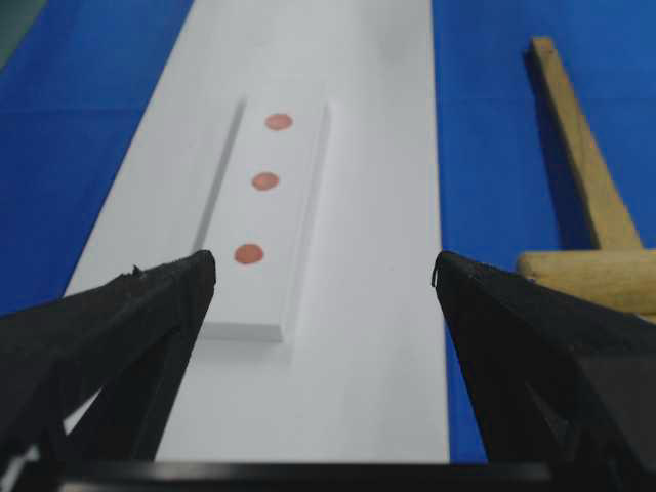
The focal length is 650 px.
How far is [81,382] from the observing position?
0.097m

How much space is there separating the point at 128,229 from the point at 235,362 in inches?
5.18

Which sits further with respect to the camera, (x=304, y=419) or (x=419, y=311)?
(x=419, y=311)

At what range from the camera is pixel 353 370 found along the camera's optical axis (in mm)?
339

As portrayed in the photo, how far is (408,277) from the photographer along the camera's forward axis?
0.378m

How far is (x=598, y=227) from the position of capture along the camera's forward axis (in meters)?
0.371

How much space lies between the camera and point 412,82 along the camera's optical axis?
0.509 metres

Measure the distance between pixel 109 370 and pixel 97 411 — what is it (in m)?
0.028

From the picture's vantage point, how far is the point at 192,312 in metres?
0.150

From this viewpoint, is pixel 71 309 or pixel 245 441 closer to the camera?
pixel 71 309

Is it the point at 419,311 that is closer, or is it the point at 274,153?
the point at 419,311

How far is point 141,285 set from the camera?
5.12 inches

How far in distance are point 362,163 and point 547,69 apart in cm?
17.3

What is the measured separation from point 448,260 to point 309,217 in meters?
0.261

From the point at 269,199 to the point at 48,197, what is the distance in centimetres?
16.8

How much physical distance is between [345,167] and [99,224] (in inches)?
6.64

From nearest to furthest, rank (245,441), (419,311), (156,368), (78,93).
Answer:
(156,368) → (245,441) → (419,311) → (78,93)

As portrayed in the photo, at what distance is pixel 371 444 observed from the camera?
31.1 cm

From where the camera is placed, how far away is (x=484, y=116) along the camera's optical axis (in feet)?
1.578

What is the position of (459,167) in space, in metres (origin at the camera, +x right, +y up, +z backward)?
(0.097, 0.051, -0.445)

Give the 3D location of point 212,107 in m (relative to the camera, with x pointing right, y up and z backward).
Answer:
(-0.082, 0.106, -0.509)

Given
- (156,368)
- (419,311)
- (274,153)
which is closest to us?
(156,368)

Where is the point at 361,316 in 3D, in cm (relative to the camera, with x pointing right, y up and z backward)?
(2.4, -4.1, -36.2)
